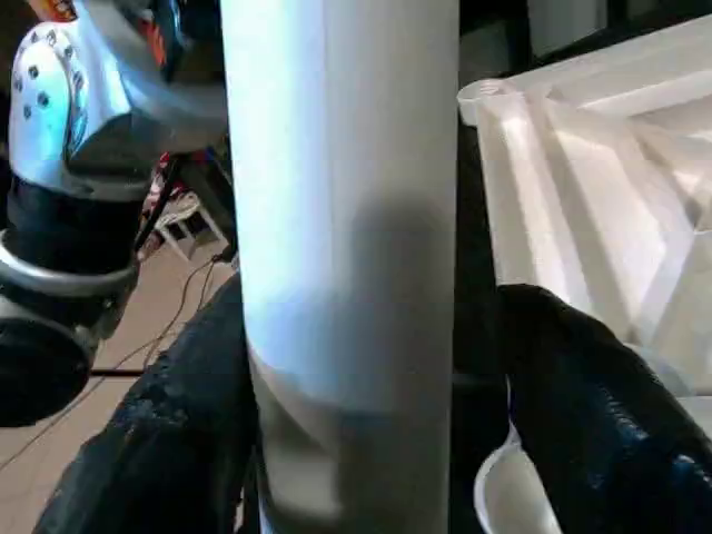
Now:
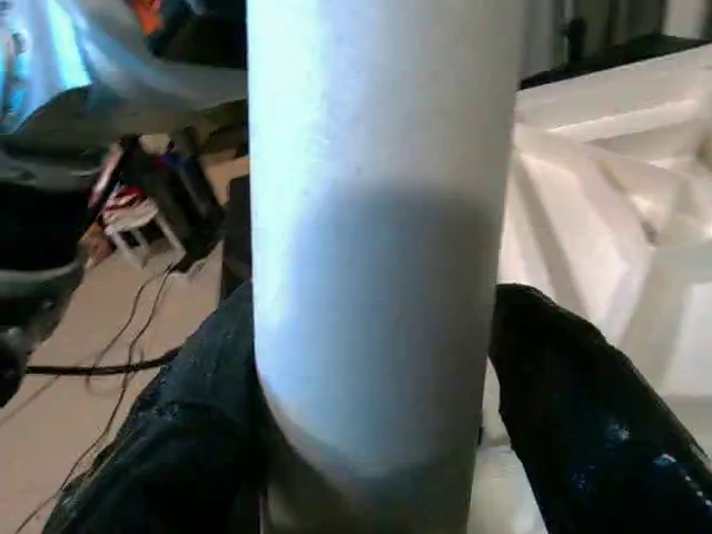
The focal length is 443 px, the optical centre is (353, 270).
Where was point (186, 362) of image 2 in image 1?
on the gripper
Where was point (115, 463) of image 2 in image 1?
on the gripper
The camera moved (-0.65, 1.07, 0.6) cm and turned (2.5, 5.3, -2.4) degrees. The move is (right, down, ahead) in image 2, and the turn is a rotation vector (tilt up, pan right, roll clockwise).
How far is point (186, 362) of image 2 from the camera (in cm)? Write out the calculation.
Match in image 1: it moves with the camera, so can't triangulate
Estimated depth ~ 7.1 cm
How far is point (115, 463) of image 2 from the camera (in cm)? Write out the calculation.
Match in image 1: it moves with the camera, so can't triangulate
Estimated depth ~ 5.8 cm
